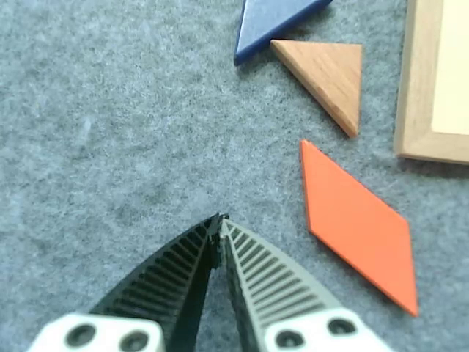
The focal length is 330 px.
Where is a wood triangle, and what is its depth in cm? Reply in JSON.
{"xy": [330, 73], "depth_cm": 12.4}
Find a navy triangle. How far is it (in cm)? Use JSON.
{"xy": [275, 17], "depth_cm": 12.5}
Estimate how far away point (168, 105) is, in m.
0.14
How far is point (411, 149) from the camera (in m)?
0.12
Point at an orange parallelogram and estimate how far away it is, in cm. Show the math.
Position in the image: (359, 228)
Opposite edges: (337, 254), (381, 200)
Span in the image = sqrt((381 - 337)^2 + (254 - 200)^2) = 70 px
True span ≈ 2.5 cm
Distance from the camera = focal length * true span / span in the image = 330 * 2.5 / 70 = 11.8 cm
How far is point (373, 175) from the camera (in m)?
0.13
